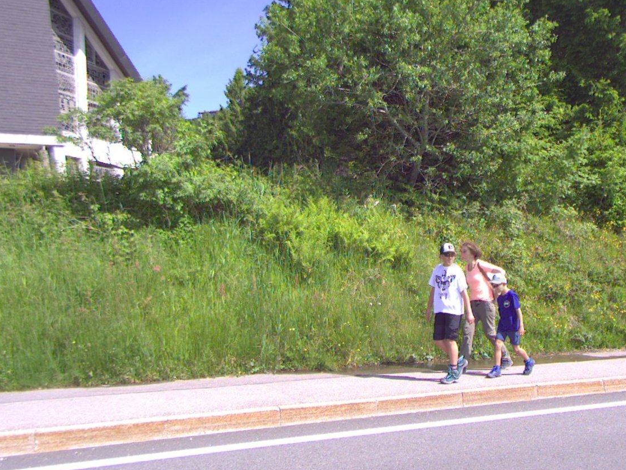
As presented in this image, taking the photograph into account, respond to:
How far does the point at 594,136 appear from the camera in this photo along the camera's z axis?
14.0m

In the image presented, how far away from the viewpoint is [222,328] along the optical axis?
25.1 feet

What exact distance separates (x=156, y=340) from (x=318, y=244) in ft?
10.1

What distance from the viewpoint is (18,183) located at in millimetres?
9441

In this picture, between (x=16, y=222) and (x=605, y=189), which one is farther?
(x=605, y=189)

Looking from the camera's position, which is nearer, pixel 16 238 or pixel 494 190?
pixel 16 238

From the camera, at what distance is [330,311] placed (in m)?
8.49

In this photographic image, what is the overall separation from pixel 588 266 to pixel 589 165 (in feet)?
13.6

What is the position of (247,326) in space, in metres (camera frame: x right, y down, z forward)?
(-0.92, 1.25, 7.97)

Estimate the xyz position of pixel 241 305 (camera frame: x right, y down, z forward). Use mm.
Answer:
(-1019, 987, 8093)

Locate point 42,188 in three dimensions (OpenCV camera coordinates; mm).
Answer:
(-4612, -752, 9993)

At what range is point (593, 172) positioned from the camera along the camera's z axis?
1302 centimetres

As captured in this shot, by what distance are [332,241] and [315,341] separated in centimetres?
241

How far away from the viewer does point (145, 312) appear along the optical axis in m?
7.95

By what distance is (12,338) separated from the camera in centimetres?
701

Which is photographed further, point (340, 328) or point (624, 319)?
point (624, 319)

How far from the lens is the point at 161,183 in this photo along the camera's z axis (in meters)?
9.55

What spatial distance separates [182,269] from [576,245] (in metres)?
8.46

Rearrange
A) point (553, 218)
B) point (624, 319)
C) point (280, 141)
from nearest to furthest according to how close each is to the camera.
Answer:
1. point (624, 319)
2. point (553, 218)
3. point (280, 141)

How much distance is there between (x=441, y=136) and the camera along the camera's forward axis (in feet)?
45.3

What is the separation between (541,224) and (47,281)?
9809 mm

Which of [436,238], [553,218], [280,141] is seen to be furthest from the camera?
[280,141]

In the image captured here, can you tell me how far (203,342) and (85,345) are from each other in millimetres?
1405
